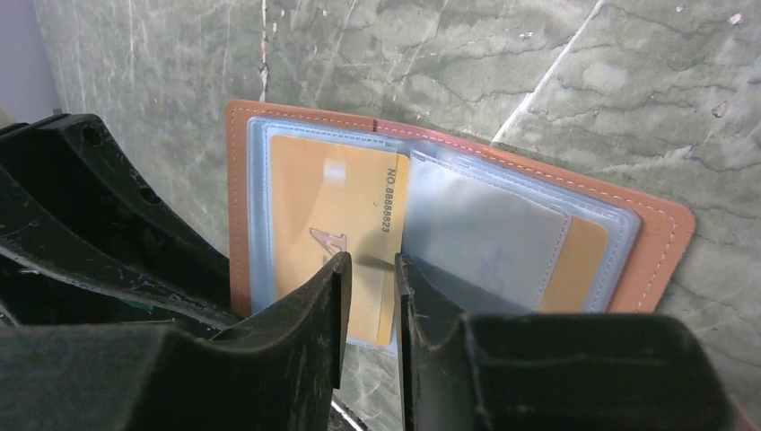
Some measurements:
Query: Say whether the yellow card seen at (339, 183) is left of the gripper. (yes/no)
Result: Yes
